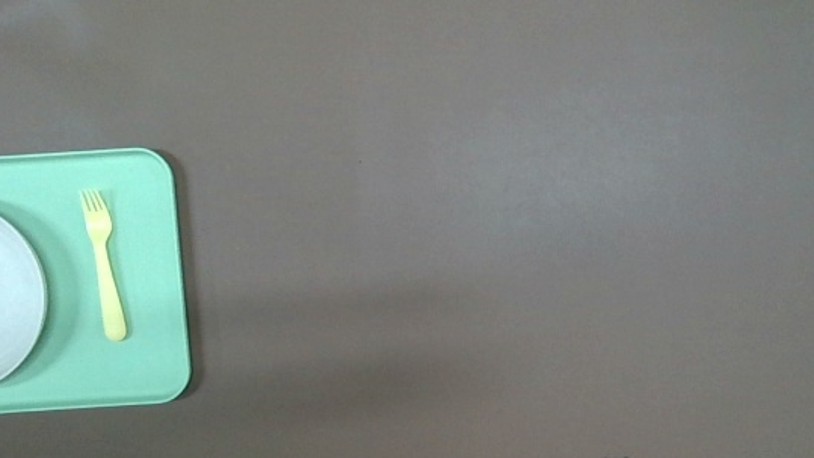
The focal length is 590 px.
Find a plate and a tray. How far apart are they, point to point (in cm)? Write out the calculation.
Plate: at (15, 290), depth ≈ 60.8 cm
Tray: at (76, 368), depth ≈ 61.3 cm
Gap in the image plane ≈ 10.1 cm
Depth gap = 61.3 − 60.8 = 0.5 cm
Total distance = √(gap in the image plane² + depth gap²) = √(10.1² + 0.5²) = 10.1 cm
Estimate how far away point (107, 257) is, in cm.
60.5
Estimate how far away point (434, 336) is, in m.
0.615
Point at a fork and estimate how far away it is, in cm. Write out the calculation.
Pixel: (92, 201)
Edges: (92, 191), (120, 341)
Apparent span = √((120 − 92)² + (341 − 191)²) = 153 px
Real span ≈ 15.9 cm
Distance from the camera = focal length × real span / apparent span = 590 × 15.9 / 153 = 61.3 cm
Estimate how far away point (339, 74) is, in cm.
59.7
